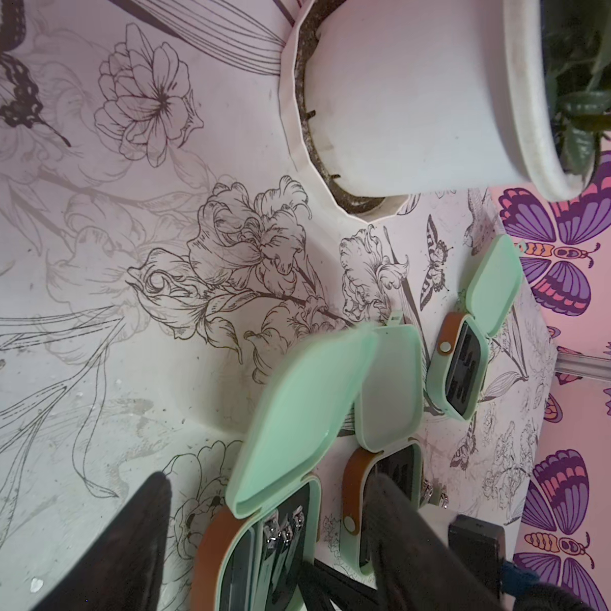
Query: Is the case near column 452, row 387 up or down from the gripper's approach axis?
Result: down
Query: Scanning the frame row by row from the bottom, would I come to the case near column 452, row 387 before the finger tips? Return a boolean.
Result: false
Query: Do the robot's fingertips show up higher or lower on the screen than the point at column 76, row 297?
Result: lower
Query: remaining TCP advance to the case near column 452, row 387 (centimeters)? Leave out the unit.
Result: 26.9
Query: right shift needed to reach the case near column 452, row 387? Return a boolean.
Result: true
